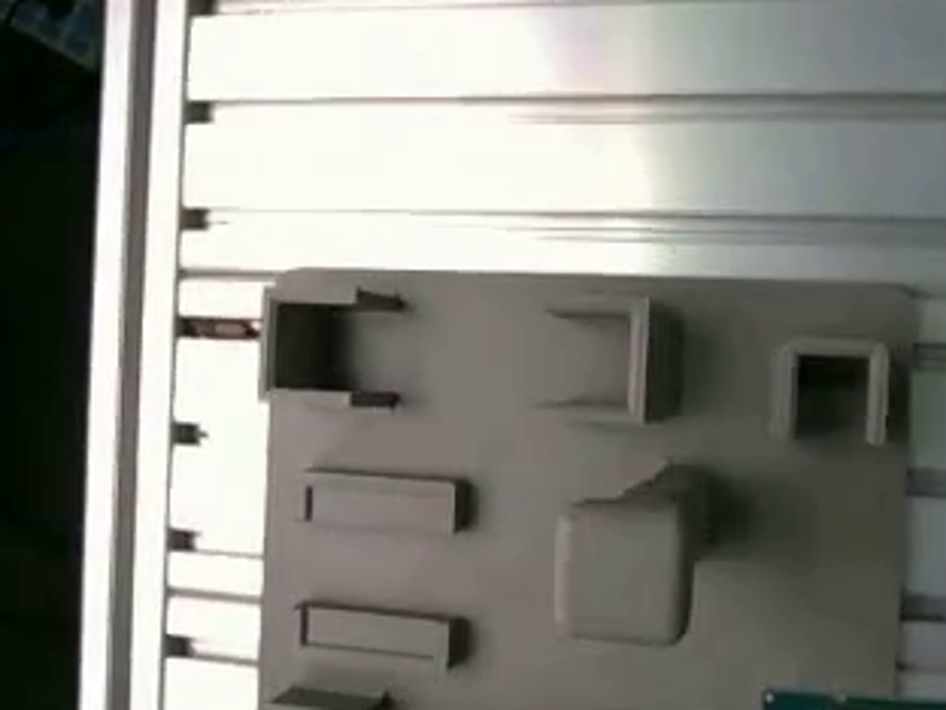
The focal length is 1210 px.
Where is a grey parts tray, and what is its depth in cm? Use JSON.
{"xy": [577, 511], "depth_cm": 26.2}
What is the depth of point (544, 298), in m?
0.404
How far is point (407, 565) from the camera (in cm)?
41.5
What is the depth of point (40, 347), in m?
1.361
